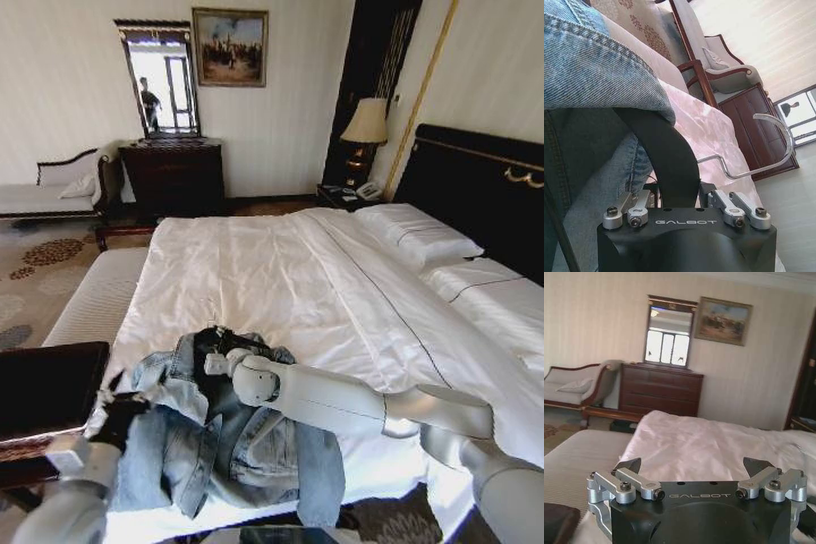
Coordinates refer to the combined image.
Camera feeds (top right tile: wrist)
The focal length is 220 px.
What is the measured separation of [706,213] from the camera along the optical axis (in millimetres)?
131

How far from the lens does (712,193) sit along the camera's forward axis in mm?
162

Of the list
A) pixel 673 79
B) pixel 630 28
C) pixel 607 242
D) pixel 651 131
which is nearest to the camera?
pixel 607 242

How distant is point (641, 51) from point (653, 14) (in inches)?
91.32

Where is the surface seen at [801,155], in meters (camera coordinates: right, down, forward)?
(1.642, 0.265, 3.068)

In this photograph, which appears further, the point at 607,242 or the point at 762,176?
the point at 762,176

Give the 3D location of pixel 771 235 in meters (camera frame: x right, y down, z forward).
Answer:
(0.046, 0.049, 0.111)

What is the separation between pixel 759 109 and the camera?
2865 mm

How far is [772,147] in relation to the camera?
9.111ft

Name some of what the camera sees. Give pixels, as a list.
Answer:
- slim black triangular coat hanger [662,161]

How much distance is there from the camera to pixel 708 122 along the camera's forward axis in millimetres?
1101

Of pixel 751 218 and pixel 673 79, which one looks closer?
pixel 751 218

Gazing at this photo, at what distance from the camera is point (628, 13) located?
2380mm

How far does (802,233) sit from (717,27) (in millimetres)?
3343

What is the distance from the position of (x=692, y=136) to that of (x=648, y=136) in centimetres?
69.4

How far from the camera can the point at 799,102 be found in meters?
3.080

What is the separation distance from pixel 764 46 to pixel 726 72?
1.006 m

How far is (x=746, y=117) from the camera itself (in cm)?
294.0
